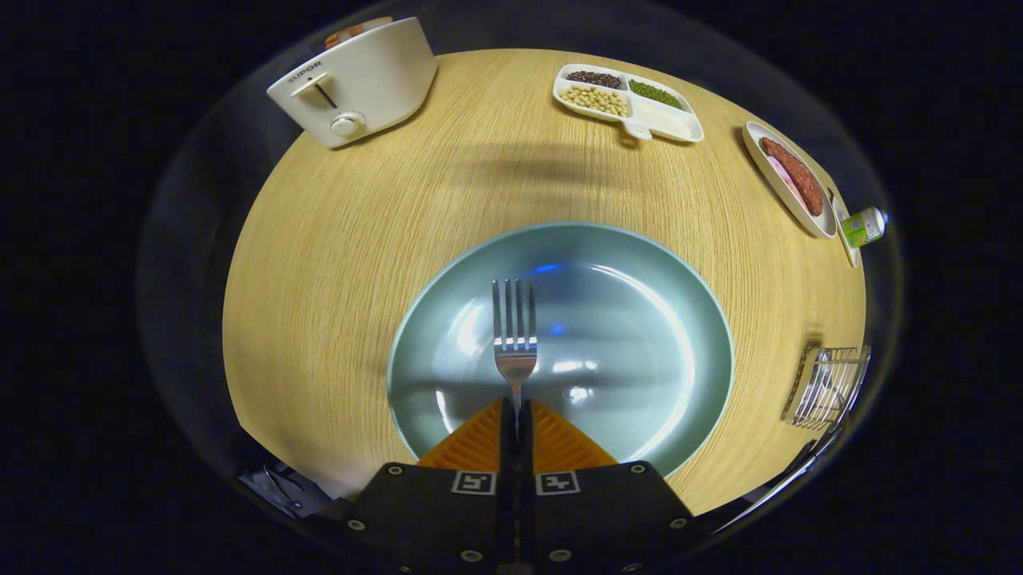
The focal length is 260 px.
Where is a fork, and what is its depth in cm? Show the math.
Location: (513, 346)
Edge pixels: (495, 358), (536, 356)
Span in pixels = sqrt((536 - 495)^2 + (358 - 356)^2) = 41 px
Real span: about 2.3 cm
Depth = focal length * real span / span in pixels = 260 * 2.3 / 41 = 14.6 cm
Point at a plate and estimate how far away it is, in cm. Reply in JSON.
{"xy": [634, 372], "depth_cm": 14.8}
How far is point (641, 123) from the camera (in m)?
0.172
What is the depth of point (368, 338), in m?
0.173
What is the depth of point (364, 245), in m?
0.183
